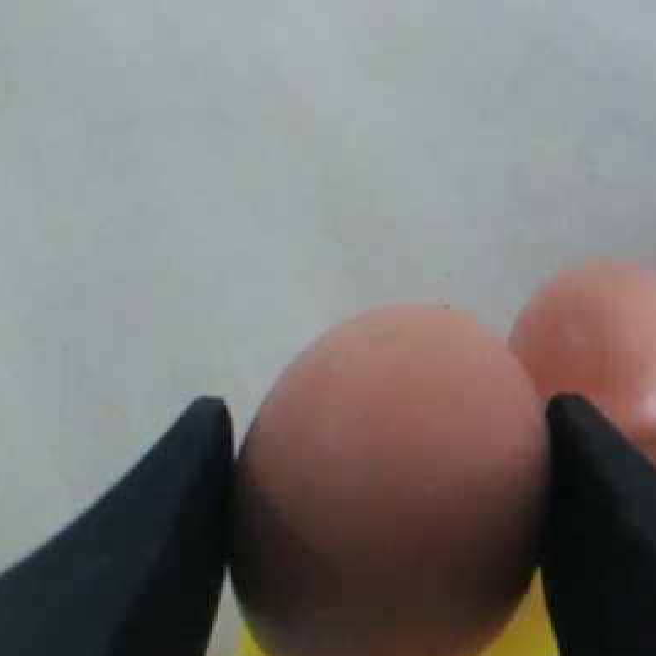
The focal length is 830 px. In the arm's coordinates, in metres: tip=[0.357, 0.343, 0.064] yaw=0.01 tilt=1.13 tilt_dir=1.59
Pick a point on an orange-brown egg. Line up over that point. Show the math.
Orange-brown egg: pixel (385, 540)
Where the gripper would land: (389, 456)
Offset right in the picture ≈ -0.001 m
Offset up in the picture ≈ -0.023 m
Picture right, in the arm's axes = (cos(yaw), sin(yaw)) = (cos(0.01), sin(0.01)) = (1.000, 0.010)
Picture up, in the arm's axes = (-sin(yaw), cos(yaw)) = (-0.010, 1.000)
Move = offset right · picture right + offset up · picture up = -0.001 · (1.000, 0.010) + (-0.023) · (-0.010, 1.000) = (-0.001, -0.023) m
Goal = tip + move = (0.357, 0.343) + (-0.001, -0.023) = (0.356, 0.320) m
Length of the move = √((-0.001)² + (-0.023)²) = 0.023 m
Lined up before moving (within 0.02 m)? 0.023 ≥ 0.02, so no
